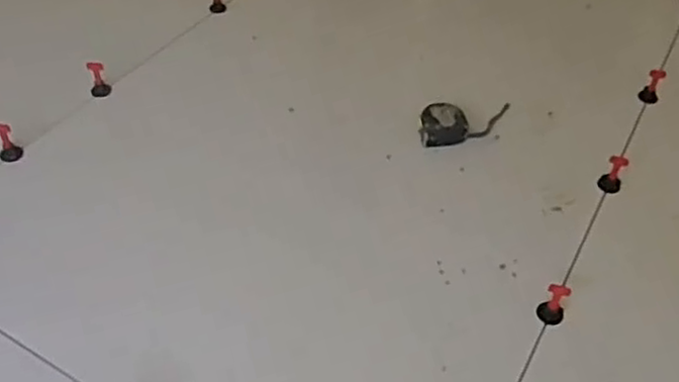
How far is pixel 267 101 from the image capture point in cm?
111.5

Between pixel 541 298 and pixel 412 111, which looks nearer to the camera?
pixel 541 298

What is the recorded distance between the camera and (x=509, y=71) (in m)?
1.151

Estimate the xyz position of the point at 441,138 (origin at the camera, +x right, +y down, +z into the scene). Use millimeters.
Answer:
(151, -77, 1029)

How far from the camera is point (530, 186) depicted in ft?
3.247

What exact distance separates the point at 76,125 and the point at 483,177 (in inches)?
24.25

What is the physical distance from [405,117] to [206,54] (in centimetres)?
38.5

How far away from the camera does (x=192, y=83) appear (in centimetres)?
115.0

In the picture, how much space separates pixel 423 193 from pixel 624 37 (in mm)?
611

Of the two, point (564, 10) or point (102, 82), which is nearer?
point (102, 82)

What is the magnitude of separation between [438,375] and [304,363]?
0.148m

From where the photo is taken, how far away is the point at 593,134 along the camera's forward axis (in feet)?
3.542

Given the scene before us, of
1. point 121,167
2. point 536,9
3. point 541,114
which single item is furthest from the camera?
point 536,9

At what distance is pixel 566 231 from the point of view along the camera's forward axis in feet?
3.065

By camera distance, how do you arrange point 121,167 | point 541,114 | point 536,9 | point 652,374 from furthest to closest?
point 536,9, point 541,114, point 121,167, point 652,374

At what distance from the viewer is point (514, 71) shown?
1.156 meters

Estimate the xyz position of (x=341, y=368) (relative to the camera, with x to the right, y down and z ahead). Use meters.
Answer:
(0.002, 0.196, 0.767)

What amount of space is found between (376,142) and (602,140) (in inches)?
13.81

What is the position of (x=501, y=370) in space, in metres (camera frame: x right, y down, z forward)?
(0.181, 0.200, 0.775)

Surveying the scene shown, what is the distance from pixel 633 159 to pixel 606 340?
1.061ft

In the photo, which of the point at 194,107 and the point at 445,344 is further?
the point at 194,107

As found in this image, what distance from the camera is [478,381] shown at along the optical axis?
30.12 inches

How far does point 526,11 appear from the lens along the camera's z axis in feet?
4.233
